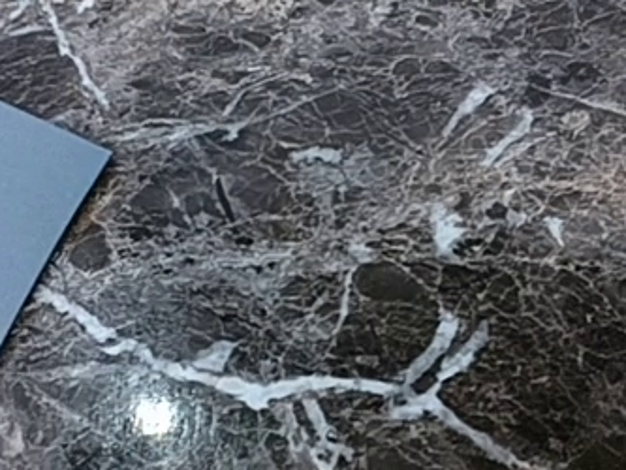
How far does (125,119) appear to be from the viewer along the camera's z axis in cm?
22.2

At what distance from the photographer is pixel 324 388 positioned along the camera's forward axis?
0.557 ft

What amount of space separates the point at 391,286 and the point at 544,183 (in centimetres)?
5.3

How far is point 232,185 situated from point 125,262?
0.138 feet

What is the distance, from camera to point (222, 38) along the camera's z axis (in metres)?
0.226

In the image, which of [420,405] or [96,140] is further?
[96,140]

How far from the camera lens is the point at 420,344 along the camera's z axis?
0.550 feet

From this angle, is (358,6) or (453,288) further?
(358,6)

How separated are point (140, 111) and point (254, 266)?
0.077m

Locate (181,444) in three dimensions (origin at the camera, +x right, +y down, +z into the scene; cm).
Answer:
(-3.8, 5.9, 17.3)

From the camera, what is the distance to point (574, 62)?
0.188 meters

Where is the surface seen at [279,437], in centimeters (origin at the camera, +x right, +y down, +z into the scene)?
(-1.0, 5.4, 16.8)

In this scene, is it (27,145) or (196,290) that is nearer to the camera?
(196,290)

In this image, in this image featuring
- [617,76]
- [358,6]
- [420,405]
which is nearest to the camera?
[420,405]

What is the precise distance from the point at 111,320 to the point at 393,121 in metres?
0.107

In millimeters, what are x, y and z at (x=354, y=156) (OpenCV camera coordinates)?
(12, -24, 194)

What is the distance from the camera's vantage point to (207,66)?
22.2 cm

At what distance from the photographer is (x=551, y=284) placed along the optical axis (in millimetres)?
165

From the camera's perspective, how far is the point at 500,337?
0.536ft

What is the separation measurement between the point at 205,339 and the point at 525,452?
0.094 m

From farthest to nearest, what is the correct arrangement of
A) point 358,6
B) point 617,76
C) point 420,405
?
point 358,6
point 617,76
point 420,405

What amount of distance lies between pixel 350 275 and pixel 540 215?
56 mm

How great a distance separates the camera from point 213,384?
17.8 cm
